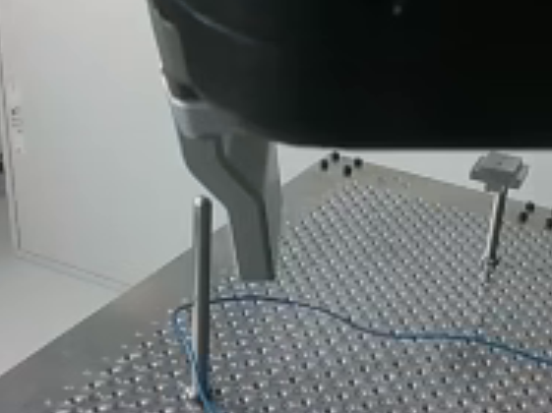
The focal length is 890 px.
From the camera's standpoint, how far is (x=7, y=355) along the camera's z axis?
5.986ft

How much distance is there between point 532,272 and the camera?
838 millimetres

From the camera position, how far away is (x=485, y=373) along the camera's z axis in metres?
0.69

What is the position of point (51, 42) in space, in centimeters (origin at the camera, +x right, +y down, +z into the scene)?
(-44.5, -32.7, 185.6)

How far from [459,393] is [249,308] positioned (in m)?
0.20

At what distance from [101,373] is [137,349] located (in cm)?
3.7

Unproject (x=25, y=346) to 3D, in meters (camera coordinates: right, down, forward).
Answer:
(-0.497, 0.280, 1.852)

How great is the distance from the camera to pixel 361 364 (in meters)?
0.69

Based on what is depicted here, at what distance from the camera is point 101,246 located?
6.603 ft

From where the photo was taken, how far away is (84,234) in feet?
6.65

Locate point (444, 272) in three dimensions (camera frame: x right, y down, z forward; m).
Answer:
(0.158, 0.063, 0.831)

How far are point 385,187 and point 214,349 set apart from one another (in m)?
0.37

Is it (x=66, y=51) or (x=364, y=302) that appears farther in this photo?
(x=66, y=51)

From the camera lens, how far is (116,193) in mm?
1928

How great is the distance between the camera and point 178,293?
2.560 ft

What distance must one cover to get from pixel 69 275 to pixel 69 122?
38.5 centimetres

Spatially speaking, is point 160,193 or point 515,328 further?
point 160,193

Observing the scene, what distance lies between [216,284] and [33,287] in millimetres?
1342

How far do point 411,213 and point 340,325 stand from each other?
0.24 metres

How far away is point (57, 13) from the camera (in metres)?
1.82
